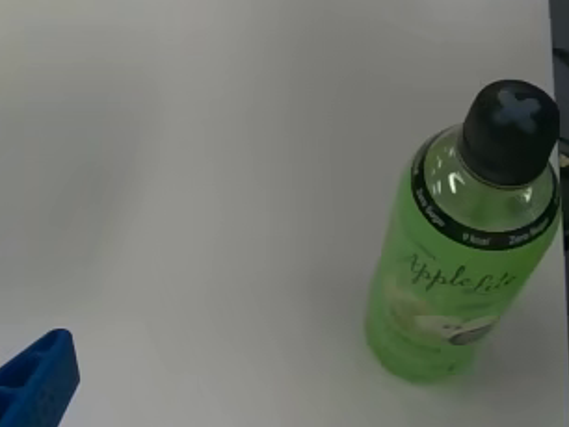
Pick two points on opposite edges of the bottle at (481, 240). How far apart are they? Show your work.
Real size ≈ 5.9 cm
Opposite edges: (398, 189), (531, 271)
Size in the image = √((531 − 398)² + (271 − 189)²) = 156 px
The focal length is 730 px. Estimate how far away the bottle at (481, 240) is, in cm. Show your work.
Depth = focal length × real size ÷ size in the image = 730 × 5.9 ÷ 156 = 27.6 cm
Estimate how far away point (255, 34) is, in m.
0.53
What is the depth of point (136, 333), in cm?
39.7
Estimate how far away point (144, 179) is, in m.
0.45
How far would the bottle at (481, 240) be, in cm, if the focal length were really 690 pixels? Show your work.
Depth = focal length × real size ÷ size in the image = 690 × 5.9 ÷ 156 = 26.1 cm
